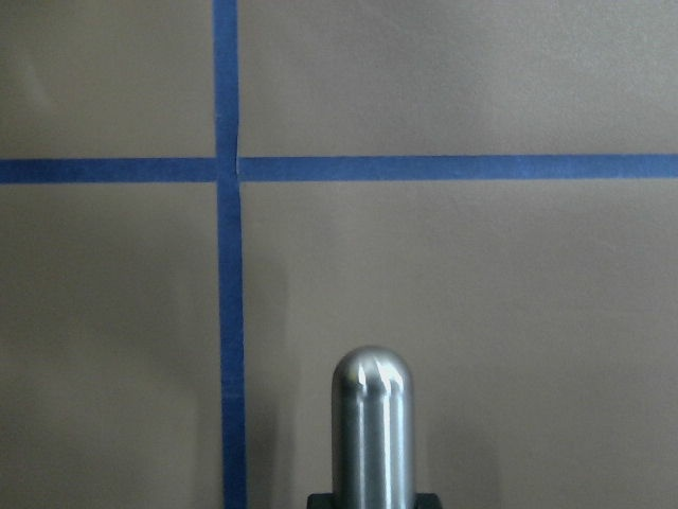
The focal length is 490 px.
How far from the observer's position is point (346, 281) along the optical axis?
0.662ft

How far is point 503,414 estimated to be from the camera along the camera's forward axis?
0.207 m

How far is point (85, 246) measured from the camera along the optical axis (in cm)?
20.1

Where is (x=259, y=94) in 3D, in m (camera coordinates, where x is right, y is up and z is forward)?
(-0.032, 0.065, 0.197)

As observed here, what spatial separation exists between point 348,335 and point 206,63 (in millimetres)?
124

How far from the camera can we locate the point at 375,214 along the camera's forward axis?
7.89 inches

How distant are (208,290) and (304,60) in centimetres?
10.0

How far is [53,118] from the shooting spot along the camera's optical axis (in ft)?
0.648

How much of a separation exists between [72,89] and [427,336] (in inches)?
6.89

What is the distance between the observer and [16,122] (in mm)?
198

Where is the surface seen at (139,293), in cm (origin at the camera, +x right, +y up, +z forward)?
(-8.2, -1.5, 20.3)

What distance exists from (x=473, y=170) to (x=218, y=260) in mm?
110

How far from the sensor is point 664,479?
8.22 inches

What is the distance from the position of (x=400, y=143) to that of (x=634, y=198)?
0.098 meters

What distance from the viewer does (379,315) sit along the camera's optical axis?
0.203m

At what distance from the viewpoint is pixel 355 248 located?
0.201 meters

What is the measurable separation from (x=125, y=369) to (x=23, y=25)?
0.473 feet

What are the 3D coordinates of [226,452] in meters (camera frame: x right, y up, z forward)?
(-0.048, -0.082, 0.207)
